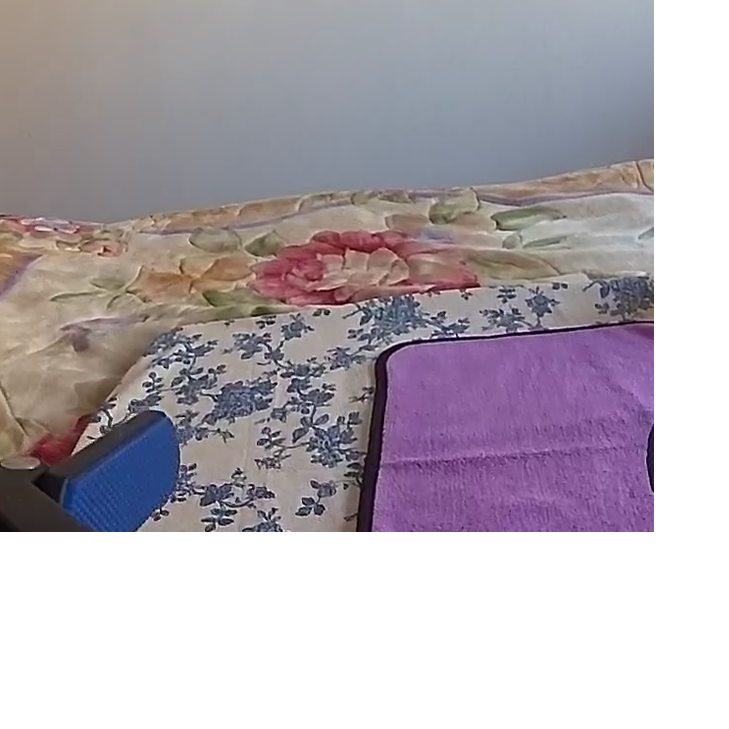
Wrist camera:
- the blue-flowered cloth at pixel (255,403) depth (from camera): 0.52 m.
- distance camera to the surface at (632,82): 1.71 m.
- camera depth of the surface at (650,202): 0.94 m.
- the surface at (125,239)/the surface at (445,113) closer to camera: The surface at (125,239).
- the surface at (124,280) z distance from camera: 0.87 m.
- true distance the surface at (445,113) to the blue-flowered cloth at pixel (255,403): 1.38 m.
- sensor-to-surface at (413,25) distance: 1.71 m.
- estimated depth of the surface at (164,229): 1.07 m.
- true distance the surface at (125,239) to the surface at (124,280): 0.16 m.
